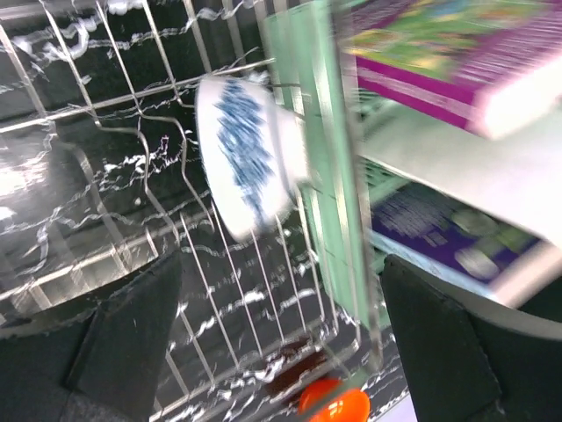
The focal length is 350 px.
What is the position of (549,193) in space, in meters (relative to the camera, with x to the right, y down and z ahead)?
(0.186, -0.015, 0.239)

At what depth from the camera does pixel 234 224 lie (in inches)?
8.73

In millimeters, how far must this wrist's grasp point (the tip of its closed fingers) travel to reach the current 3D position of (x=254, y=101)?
109

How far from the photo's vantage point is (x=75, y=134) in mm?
263

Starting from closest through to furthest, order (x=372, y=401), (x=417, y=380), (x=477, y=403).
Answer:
(x=477, y=403)
(x=417, y=380)
(x=372, y=401)

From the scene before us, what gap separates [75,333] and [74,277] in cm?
26.4

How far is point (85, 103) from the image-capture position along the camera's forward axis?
0.260 m

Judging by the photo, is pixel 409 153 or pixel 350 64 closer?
pixel 350 64

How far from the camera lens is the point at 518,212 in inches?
9.42

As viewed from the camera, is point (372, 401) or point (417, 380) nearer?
point (417, 380)

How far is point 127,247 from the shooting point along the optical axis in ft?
1.017

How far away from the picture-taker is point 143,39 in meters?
0.265

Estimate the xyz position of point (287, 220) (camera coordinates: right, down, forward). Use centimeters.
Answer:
(0.3, 0.6, 38.5)

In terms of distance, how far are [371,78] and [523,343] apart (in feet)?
0.721

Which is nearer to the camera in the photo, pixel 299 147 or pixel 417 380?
pixel 417 380

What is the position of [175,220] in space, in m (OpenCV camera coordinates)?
(-0.103, 0.005, 0.323)

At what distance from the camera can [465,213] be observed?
33.2 centimetres

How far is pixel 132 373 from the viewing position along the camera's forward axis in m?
0.099

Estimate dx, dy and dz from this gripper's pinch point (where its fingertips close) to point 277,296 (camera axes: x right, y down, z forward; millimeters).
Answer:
(-7, 79, 265)

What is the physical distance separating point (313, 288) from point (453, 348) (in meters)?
0.360

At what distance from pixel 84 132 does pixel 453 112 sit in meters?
0.263

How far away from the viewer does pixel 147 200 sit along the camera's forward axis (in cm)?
30.5

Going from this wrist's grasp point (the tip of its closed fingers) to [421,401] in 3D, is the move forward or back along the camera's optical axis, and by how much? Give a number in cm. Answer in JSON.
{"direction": "back", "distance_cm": 4.4}

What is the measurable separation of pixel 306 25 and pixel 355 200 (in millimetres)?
140

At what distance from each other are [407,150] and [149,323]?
283 millimetres

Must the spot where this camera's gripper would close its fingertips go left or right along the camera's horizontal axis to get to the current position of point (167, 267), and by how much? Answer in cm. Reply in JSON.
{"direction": "left", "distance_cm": 4.2}

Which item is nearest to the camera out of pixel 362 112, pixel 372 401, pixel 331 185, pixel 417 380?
pixel 417 380
